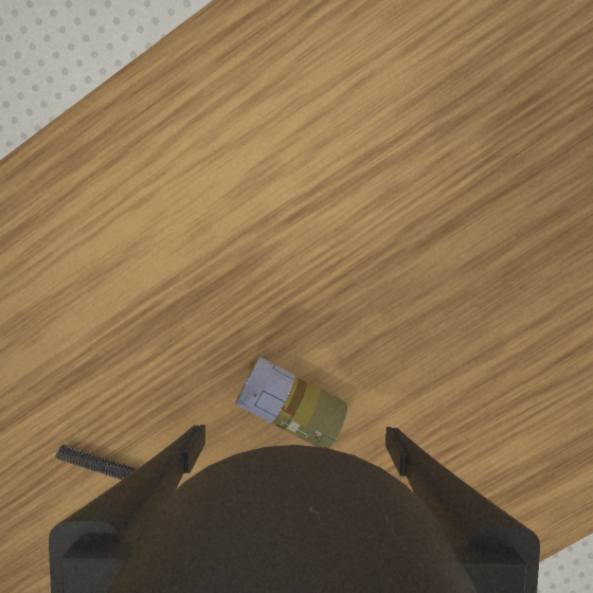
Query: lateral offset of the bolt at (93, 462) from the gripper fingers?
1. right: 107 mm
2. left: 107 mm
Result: 2
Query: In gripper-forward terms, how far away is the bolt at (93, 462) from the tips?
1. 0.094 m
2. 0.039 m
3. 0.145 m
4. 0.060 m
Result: 2
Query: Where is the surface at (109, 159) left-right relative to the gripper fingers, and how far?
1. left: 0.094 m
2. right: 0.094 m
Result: 1
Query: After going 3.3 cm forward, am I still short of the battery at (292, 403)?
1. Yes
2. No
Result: 2
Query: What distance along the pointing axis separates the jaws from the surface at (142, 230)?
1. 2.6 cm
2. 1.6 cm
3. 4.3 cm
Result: 3
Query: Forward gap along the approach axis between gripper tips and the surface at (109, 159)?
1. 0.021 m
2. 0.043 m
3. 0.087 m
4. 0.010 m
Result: 2
